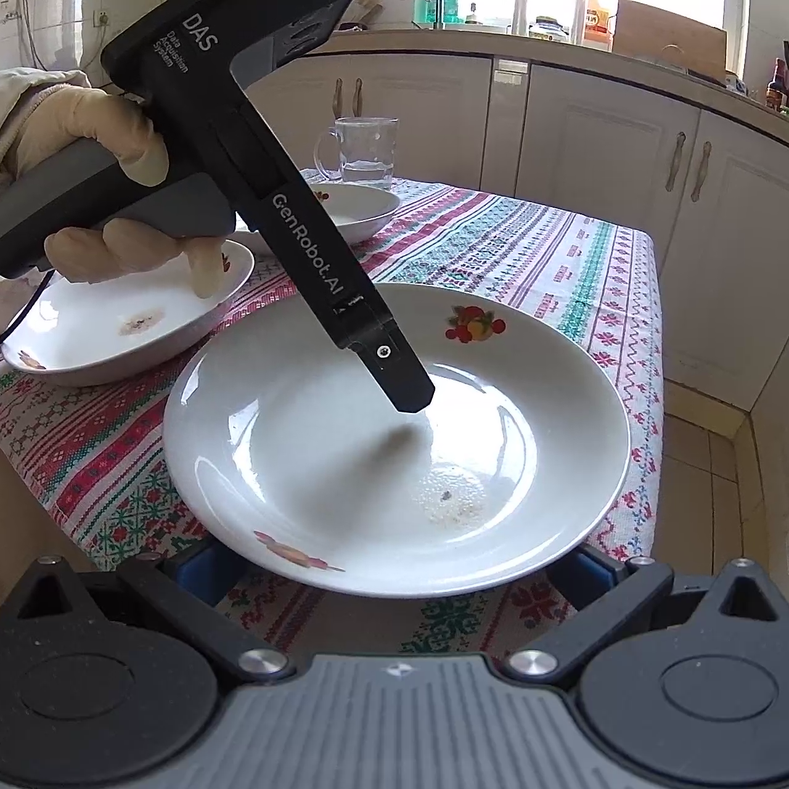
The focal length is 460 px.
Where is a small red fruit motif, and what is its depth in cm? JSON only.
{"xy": [471, 323], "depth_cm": 23.6}
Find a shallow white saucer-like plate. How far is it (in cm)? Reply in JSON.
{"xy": [293, 457], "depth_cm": 16.7}
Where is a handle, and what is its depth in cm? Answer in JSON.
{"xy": [707, 148], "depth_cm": 66.7}
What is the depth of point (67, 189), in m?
0.13
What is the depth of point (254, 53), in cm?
12.3
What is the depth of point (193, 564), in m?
0.10
